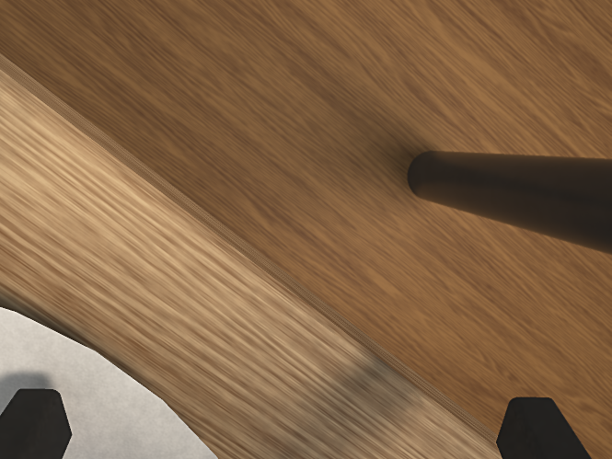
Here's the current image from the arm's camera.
1. Q: fingertip offset to the spot at pixel (102, 191) in gripper frame?
[A] left: 47 mm; up: 38 mm; forward: 39 mm
[B] right: 47 mm; up: 38 mm; forward: 39 mm
[C] left: 47 mm; down: 38 mm; forward: 39 mm
[D] right: 47 mm; down: 38 mm; forward: 39 mm
A
2. From the wrist camera, does the spot at pixel (30, 115) show up left or right of the gripper?
[A] left
[B] right
A
3. How much do the fingers need to go left or right to get in line with the spot at pixel (141, 401)?
[A] left: 34 mm
[B] right: 34 mm
A
4. Compute the distance along the gripper's forward axis from the finger tips to the spot at pixel (30, 115).
[A] 44 mm
[B] 255 mm
[C] 79 mm
[D] 142 mm
A
5. Distance of the spot at pixel (141, 401) from the lens?
[A] 88 mm
[B] 127 mm
B
